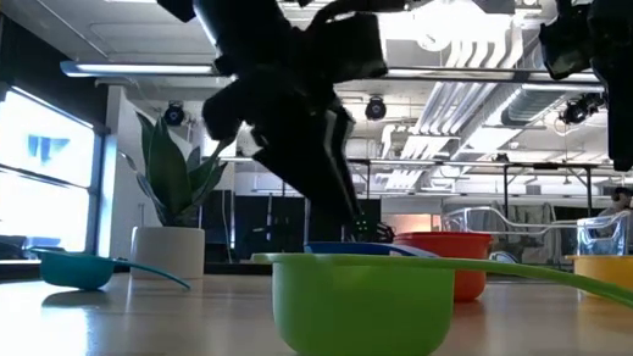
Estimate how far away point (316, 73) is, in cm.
27.6
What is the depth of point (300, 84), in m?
0.234
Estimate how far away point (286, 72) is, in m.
0.218
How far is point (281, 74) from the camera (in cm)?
20.8
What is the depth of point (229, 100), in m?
0.211
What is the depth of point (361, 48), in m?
0.259
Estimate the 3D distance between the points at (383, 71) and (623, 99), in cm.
18.8
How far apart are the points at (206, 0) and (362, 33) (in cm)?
11.4
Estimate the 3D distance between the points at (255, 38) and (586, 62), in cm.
30.0
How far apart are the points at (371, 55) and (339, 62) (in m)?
0.021
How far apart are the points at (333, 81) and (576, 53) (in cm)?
22.2
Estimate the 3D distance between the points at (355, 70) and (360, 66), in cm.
0.9
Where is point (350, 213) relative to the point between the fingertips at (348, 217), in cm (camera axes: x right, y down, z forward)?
0.2, -0.3, 1.2
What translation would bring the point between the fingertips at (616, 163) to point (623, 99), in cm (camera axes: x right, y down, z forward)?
-0.9, -4.7, -2.2
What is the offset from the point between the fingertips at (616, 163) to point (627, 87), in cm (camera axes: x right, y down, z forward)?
-0.6, -5.6, -2.2
